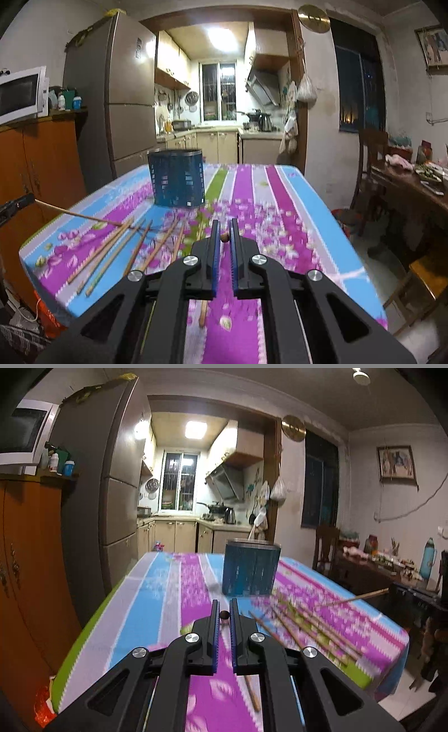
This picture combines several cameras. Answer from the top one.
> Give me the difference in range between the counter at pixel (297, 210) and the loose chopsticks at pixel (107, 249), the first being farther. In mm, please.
133 millimetres
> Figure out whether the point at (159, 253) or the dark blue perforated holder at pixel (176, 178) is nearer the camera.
the point at (159, 253)
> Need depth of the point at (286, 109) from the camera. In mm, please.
1977 millimetres
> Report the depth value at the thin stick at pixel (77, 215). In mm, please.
396 millimetres
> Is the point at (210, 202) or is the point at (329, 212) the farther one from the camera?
the point at (210, 202)
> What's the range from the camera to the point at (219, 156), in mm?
3338 millimetres
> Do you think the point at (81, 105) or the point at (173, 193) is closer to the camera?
the point at (173, 193)
